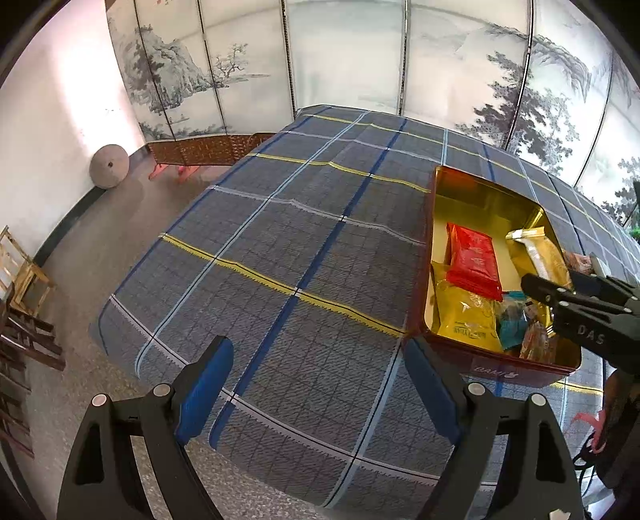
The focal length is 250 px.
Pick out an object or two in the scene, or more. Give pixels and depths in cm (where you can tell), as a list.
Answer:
- gold snack packet [538,250]
- painted folding screen [340,52]
- red packet [474,260]: 20.5 cm
- yellow packet [466,316]: 17.5 cm

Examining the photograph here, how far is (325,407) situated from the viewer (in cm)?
16.0

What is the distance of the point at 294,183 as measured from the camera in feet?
1.062

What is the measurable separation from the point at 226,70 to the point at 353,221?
49.06 inches

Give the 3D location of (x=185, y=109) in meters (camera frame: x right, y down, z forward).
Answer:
(-0.835, -1.018, 1.119)

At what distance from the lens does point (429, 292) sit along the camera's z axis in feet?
0.697

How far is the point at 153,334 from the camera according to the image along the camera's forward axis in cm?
19.4

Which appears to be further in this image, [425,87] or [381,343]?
[425,87]

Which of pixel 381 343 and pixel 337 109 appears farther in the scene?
pixel 337 109

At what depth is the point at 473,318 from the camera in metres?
0.174

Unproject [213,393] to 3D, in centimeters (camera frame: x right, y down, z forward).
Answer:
(-4.1, 4.7, 8.2)

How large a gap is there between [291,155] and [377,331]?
319 millimetres

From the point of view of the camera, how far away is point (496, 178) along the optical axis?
343 millimetres

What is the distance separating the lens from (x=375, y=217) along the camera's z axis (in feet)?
0.903

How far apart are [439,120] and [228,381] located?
112.1 cm

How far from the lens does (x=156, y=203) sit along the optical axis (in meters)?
1.434

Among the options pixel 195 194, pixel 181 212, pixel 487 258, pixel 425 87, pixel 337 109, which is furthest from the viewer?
pixel 195 194

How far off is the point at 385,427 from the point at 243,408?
106 mm
